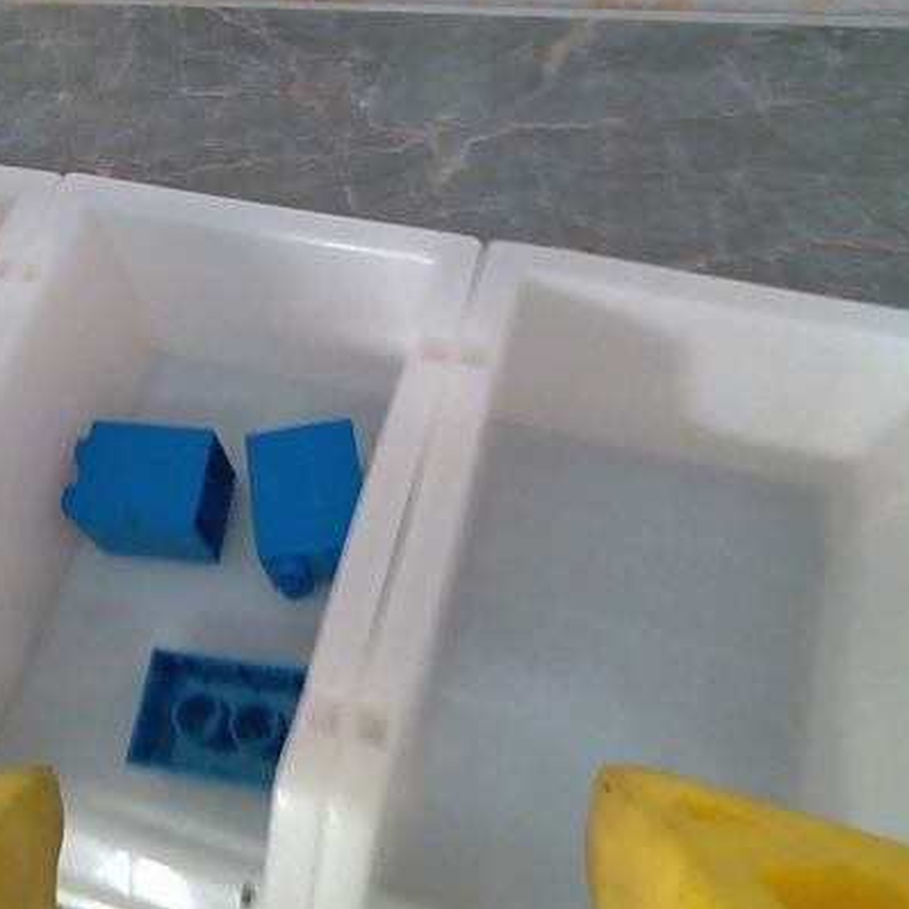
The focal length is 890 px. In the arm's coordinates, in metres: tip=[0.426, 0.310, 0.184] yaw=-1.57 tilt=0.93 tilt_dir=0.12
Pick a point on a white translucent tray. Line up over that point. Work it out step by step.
White translucent tray: pixel (429, 347)
Spot straight below the gripper: (419, 875)
Gap right in the image ≈ 0.012 m
Gap up in the image ≈ 0.113 m
Image right, in the arm's axes = (cos(yaw), sin(yaw)) = (cos(-1.57), sin(-1.57)) = (0.001, -1.000)
Image up, in the arm's axes = (-sin(yaw), cos(yaw)) = (1.000, 0.001)
Move = gap right · image right + gap up · image up = 0.012 · (0.001, -1.000) + 0.113 · (1.000, 0.001) = (0.113, -0.012) m
Target = tip + move = (0.426, 0.310) + (0.113, -0.012) = (0.539, 0.298) m
Length of the move = √(0.113² + (-0.012)²) = 0.114 m
Lined up to begin with (within 0.02 m)? 0.114 ≥ 0.02, so no
